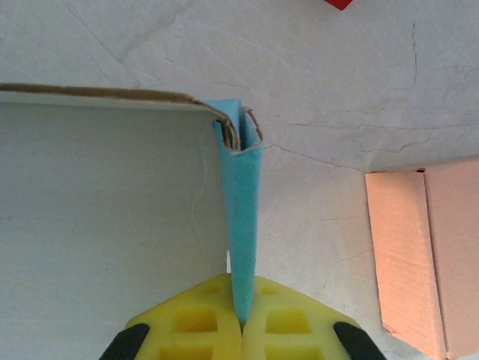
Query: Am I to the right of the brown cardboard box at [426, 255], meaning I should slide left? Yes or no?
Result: no
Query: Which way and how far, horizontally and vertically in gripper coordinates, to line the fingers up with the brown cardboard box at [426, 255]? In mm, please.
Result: 96 right, then 27 down
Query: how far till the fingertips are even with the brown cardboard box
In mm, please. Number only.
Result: 50
